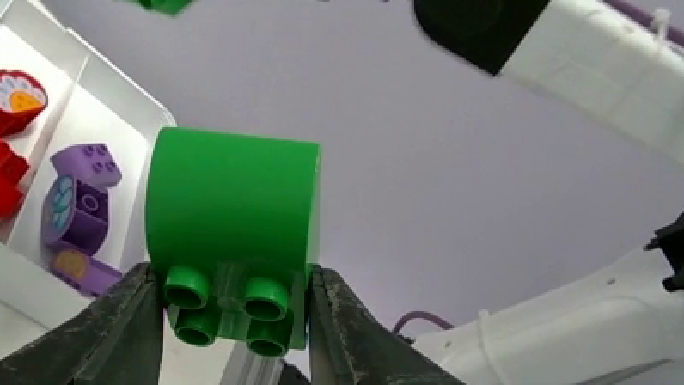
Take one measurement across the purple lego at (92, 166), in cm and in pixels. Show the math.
Physical size ≈ 5.3 cm
Opposite edges: (54, 166), (117, 166)
Size in pixels = 117 - 54 = 63 px
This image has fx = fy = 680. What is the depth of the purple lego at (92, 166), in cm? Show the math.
Depth = focal length * physical size / size in pixels = 680 * 5.3 / 63 = 57.2 cm
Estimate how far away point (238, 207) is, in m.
0.124
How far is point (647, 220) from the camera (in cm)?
72.6
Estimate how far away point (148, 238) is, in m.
0.130
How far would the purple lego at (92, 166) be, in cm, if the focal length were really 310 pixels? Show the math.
Depth = focal length * physical size / size in pixels = 310 * 5.3 / 63 = 26.1 cm
